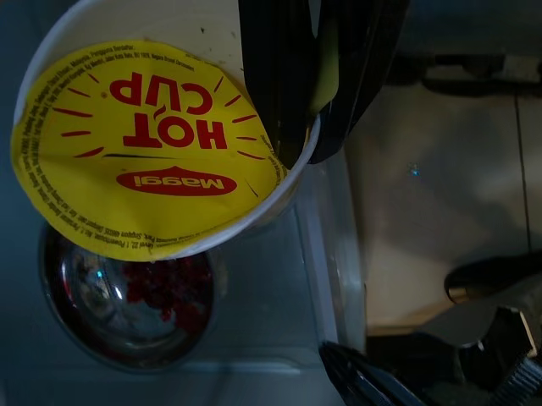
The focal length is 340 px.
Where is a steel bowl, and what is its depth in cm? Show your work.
Location: (140, 315)
Edges: (44, 290), (211, 319)
Span in the image = √((211 − 44)² + (319 − 290)²) = 169 px
Actual span ≈ 16.1 cm
Distance = focal length × actual span / span in the image = 340 × 16.1 / 169 = 32.4 cm
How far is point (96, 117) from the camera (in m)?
0.112
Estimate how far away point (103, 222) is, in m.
0.095
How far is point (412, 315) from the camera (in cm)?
62.6
